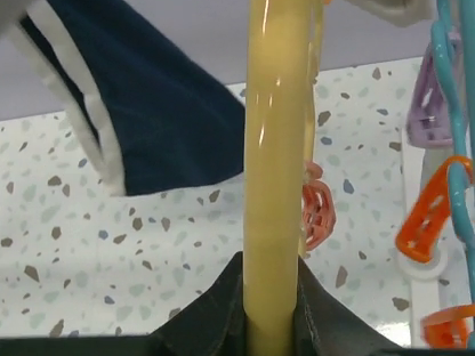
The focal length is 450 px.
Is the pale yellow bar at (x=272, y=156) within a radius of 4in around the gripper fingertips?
Yes.
